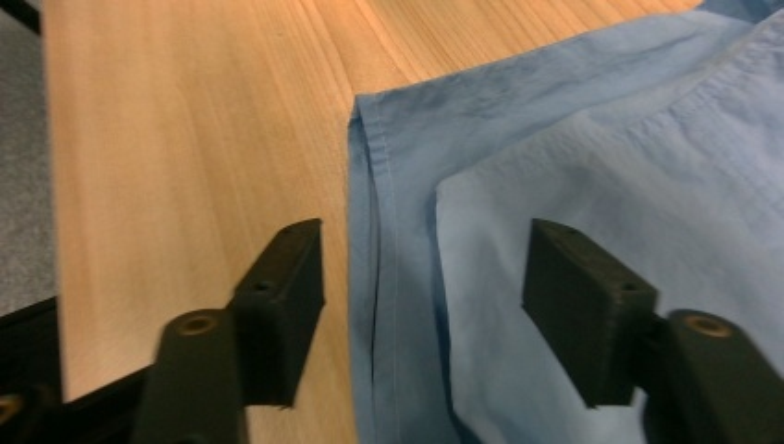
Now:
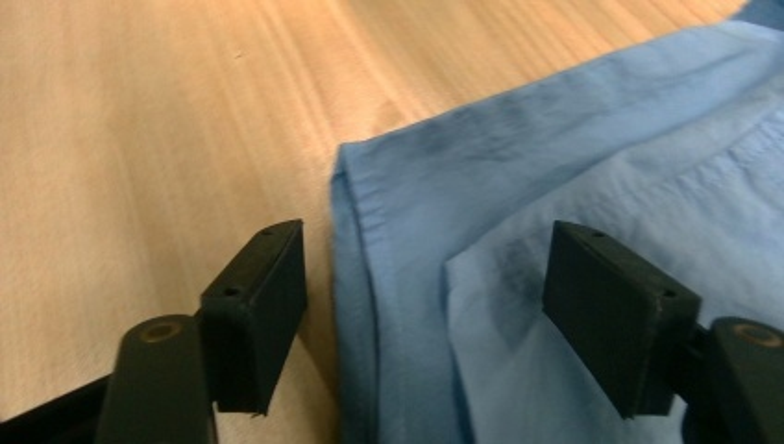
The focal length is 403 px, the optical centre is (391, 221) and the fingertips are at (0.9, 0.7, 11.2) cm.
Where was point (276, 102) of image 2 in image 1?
[309, 70]
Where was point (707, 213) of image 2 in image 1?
[649, 156]
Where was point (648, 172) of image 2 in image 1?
[603, 125]
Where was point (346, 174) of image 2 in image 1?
[360, 119]
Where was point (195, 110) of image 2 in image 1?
[245, 74]
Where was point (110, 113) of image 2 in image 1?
[179, 76]
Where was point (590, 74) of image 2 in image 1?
[563, 50]
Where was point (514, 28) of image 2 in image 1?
[508, 15]
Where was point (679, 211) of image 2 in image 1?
[627, 154]
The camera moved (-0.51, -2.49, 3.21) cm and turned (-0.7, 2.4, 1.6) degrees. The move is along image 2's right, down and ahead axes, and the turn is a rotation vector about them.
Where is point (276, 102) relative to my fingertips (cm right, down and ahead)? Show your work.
In image 1: (309, 70)
Lens distortion: small
With the camera's turn undone = (309, 70) rotated by (0.7, -2.4, -1.6) degrees = (286, 65)
Disparity in y = 65 - 102 = -37 px
Pixels from centre = 65 - 221 = -156 px
Depth = (focal length × move down - pixels from centre × move ahead) / disparity = (403 × (-2.49) - (-156) × 3.21) / (-37) = (-1003.47 - (-500.76)) / (-37) = -502.71 / (-37) = 13.6 cm
Right of the camera = (x - centre x) × depth / focal length = (276 - 391) × 13.6 / 403 = -3.9 cm
Down from the camera = (y - centre y) × depth / focal length = (102 - 221) × 13.6 / 403 = -4.0 cm
Offset = (right, down, depth) - fingertips = (-3.9, -4.0, 13.6) - (0.9, 0.7, 11.2) = (-4.8, -4.7, 2.4) cm
Between the fingers? no
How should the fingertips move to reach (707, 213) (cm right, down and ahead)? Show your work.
In image 1: (649, 156)
Lens distortion: small
With the camera's turn undone = (649, 156) rotated by (0.7, -2.4, -1.6) degrees = (624, 146)
Disparity in x = 624 - 707 = -83 px
Pixels from centre = 624 - 391 = 233 px
Depth = (focal length × move right - pixels from centre × move ahead) / disparity = (403 × (-0.51) - 233 × 3.21) / (-83) = (-205.53 - 747.93) / (-83) = -953.46 / (-83) = 11.5 cm
Right of the camera = (x - centre x) × depth / focal length = (707 - 391) × 11.5 / 403 = 9.0 cm
Down from the camera = (y - centre y) × depth / focal length = (213 - 221) × 11.5 / 403 = -0.2 cm
Offset = (right, down, depth) - fingertips = (9.0, -0.2, 11.5) - (0.9, 0.7, 11.2) = (8.1, -0.9, 0.3) cm
Between the fingers? no
